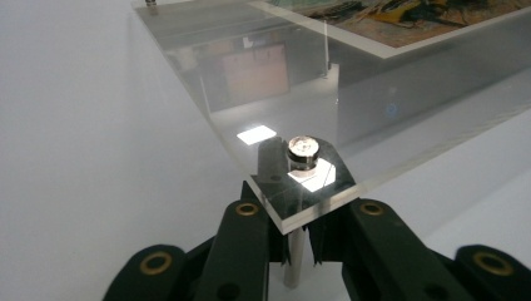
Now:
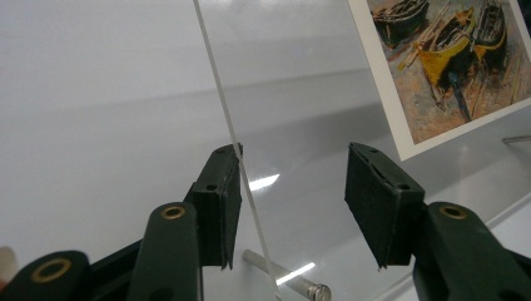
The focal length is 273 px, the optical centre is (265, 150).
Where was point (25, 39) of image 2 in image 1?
out of view
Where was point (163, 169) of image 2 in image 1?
[123, 85]
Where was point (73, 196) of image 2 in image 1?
[28, 112]
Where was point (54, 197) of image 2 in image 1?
[9, 114]
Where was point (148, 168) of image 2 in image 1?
[107, 85]
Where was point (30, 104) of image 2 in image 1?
out of view
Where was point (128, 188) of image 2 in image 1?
[85, 103]
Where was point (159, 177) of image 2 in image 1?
[118, 91]
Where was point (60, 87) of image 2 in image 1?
[20, 25]
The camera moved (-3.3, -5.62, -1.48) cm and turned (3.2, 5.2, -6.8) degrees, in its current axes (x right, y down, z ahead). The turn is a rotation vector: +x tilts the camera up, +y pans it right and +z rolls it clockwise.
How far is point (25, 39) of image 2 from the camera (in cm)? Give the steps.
In image 1: out of view, so can't triangulate
Depth by eye ≈ 23.0 cm
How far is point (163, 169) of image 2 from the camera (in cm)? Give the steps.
In image 1: (123, 85)
Lens distortion: small
Without the rotation = (123, 85) rotated by (-3.2, -5.2, 6.8) degrees = (101, 80)
Shift in y = 80 - 169 = -89 px
Pixels from centre = 80 - 150 = -70 px
Depth = (focal length × move down - pixels from centre × move ahead) / shift = (273 × (-5.62) - (-70) × (-1.48)) / (-89) = (-1534.26 - 103.6) / (-89) = -1637.86 / (-89) = 18.4 cm
